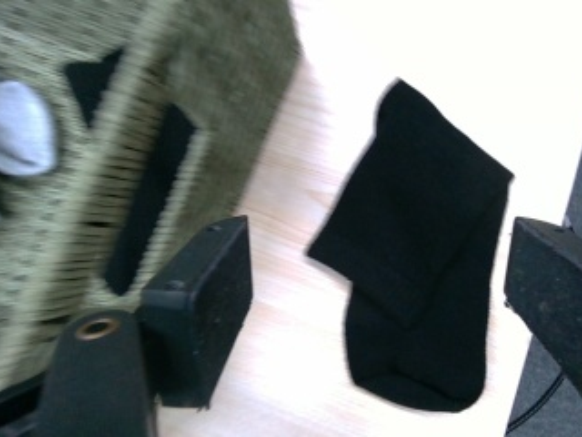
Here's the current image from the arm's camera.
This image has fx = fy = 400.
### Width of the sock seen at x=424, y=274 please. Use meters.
0.099 m

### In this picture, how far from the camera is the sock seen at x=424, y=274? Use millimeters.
220 mm

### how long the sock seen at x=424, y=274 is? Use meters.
0.173 m

